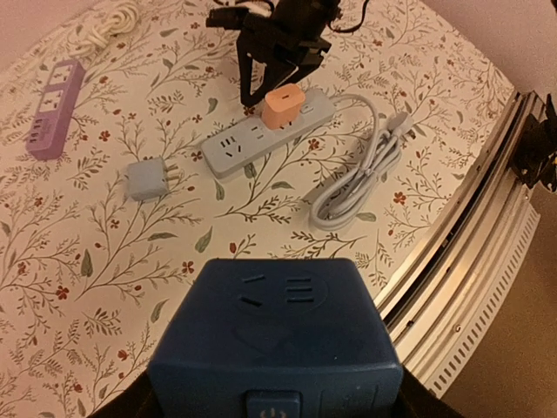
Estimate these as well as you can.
Point (393,176) has a depth from the camera of 371 mm.
Straight-line distance, point (393,176) to point (315,291): 326 mm.
Point (177,53) lies at roughly 396 mm from the camera.
In this image, the depth of point (106,258) is roughly 300 mm.
The distance from the camera to point (315,291) is 85 mm.
The camera is separated from point (510,84) by 488 mm.
The depth of point (83,151) is 334 mm.
